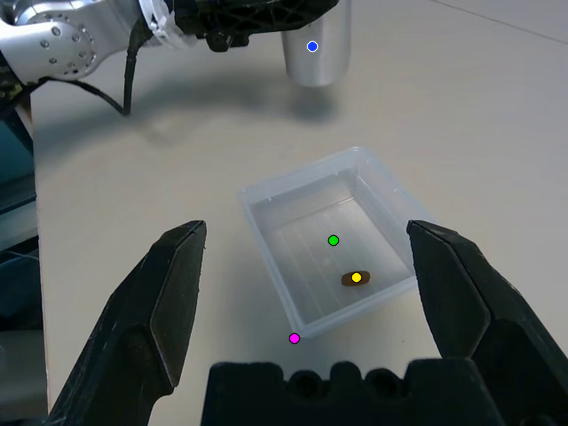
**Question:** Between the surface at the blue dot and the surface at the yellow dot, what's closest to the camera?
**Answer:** surface at the yellow dot

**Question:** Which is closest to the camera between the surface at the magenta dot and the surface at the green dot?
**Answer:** surface at the magenta dot

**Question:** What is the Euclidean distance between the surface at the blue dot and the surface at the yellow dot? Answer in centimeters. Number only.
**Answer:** 19.5

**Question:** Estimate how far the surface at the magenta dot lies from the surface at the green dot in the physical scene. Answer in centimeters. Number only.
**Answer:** 8.5

